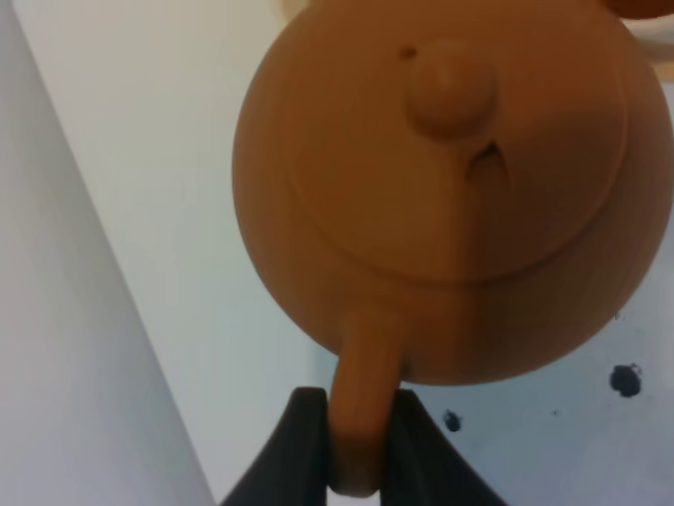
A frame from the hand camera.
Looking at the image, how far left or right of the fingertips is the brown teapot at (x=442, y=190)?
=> right: 1.2 cm
